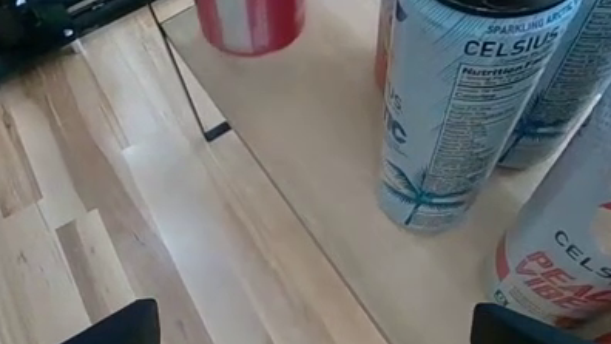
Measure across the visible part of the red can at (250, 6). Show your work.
Real span ≈ 6.1 cm
Edges: (196, 6), (303, 6)
Apparent span = 303 - 196 = 107 px
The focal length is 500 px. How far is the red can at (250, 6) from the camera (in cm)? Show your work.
Depth = focal length × real span / apparent span = 500 × 6.1 / 107 = 28.5 cm
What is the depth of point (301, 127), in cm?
31.8
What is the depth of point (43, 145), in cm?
52.4
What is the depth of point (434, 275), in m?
0.271
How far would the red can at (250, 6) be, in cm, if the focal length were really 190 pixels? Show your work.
Depth = focal length × real span / apparent span = 190 × 6.1 / 107 = 10.8 cm
